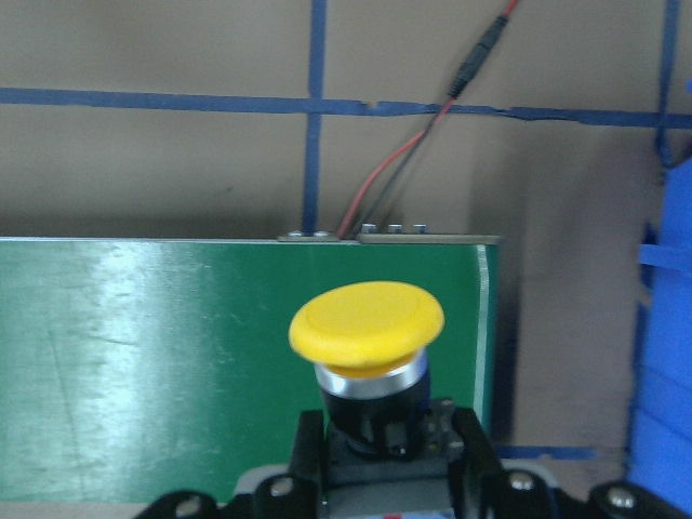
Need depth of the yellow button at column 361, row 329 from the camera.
~137 millimetres
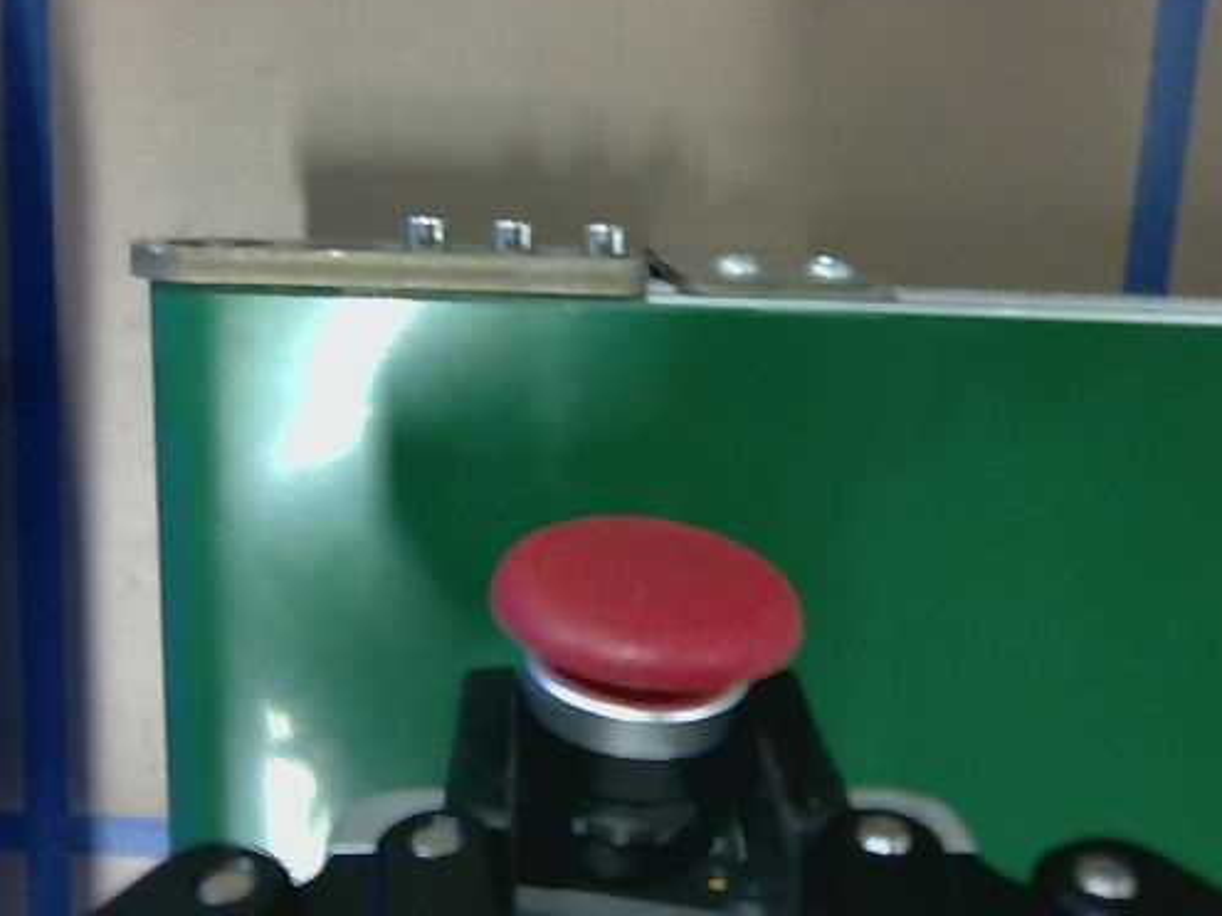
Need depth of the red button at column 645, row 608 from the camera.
~142 millimetres
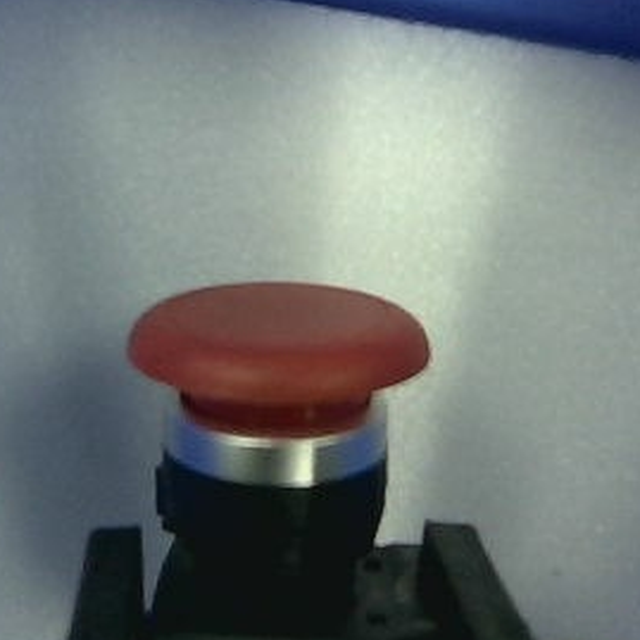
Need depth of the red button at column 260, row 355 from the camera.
~137 millimetres
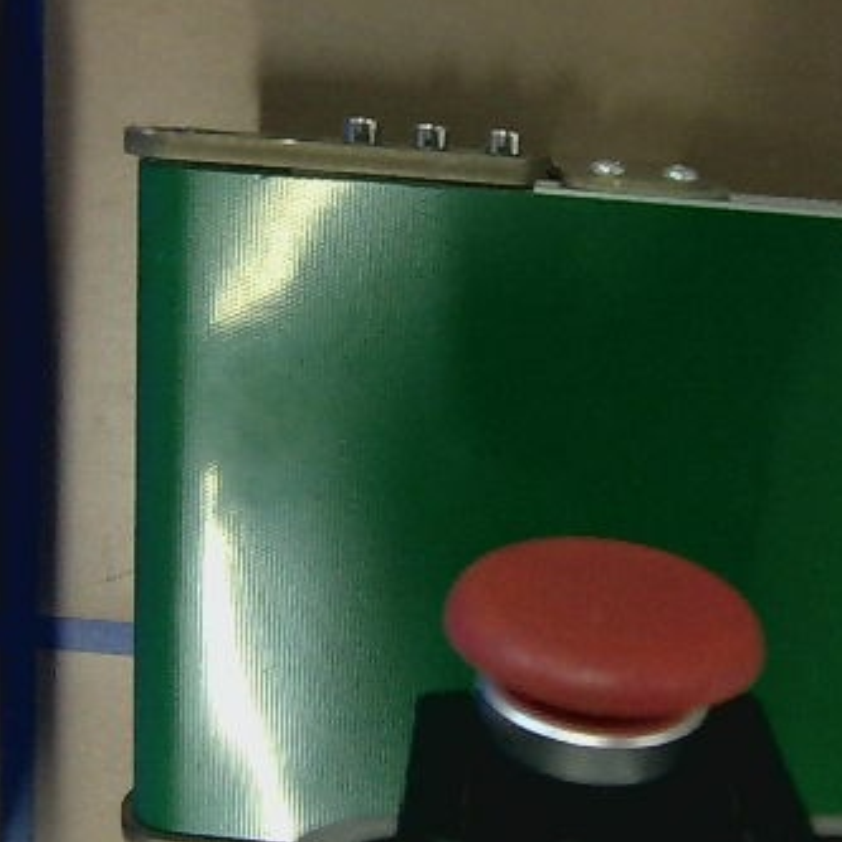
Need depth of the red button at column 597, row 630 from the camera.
~145 millimetres
